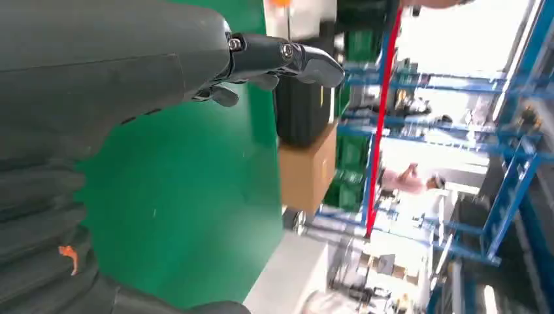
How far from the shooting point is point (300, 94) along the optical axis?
0.674 meters

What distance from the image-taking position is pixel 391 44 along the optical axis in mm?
1995
